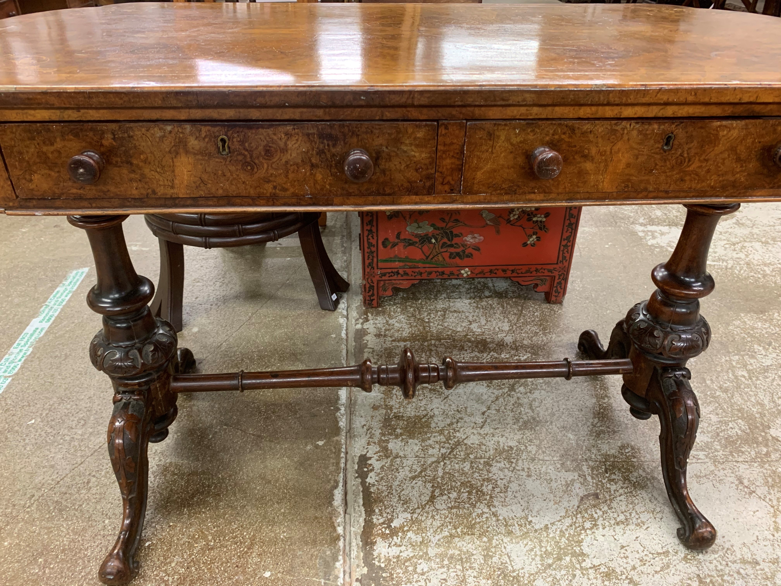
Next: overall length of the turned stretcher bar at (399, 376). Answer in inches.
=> Approximately 28.1 inches.
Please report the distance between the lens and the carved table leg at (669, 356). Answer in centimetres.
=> 117.2 centimetres or so.
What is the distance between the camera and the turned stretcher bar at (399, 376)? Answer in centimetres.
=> 120.4 centimetres from the camera.
